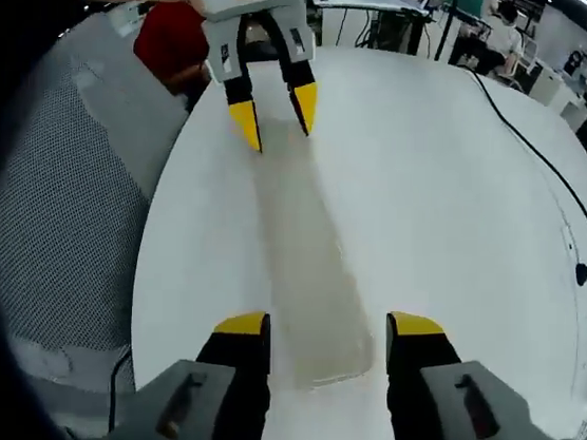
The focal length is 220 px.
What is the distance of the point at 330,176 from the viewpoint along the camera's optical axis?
0.218 meters

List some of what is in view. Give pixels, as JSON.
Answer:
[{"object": "cable", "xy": [571, 189]}]

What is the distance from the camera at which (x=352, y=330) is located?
15.4 cm

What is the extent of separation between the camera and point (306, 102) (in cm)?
18.1

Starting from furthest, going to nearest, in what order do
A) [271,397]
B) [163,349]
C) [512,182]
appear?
[512,182] → [163,349] → [271,397]

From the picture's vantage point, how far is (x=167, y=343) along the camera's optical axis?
0.531 ft

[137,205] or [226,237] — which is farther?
[137,205]

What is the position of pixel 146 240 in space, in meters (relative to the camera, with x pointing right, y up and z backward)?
(-0.168, -0.023, -0.212)

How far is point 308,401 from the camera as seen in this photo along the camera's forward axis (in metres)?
0.132

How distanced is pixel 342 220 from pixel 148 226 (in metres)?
0.214

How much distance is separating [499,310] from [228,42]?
13.66 inches

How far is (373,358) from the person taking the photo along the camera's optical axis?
141 mm

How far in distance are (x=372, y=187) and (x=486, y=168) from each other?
0.576 ft

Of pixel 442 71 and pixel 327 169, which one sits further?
pixel 442 71

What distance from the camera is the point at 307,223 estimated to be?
19.9 centimetres

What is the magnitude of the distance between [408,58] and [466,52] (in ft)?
6.357

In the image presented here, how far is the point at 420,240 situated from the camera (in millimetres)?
178

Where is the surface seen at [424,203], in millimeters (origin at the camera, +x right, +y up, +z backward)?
(130, 17, -194)
